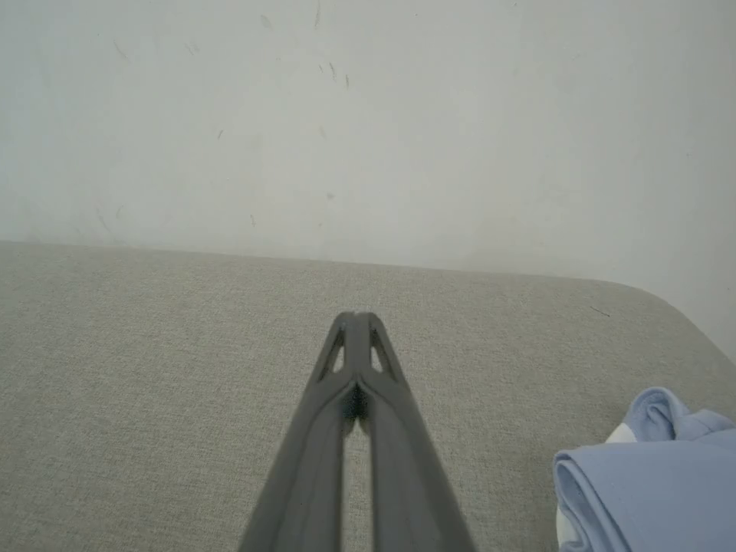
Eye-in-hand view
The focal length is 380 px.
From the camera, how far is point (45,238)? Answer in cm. Close to 66.9 cm.
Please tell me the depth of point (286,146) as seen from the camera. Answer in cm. The depth is 52.7 cm.
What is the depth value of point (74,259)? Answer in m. Point (74,259) sits about 0.433 m away.
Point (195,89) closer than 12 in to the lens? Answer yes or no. no
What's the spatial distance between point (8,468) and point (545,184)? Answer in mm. Straight line: 608 mm.
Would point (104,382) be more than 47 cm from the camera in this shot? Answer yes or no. no
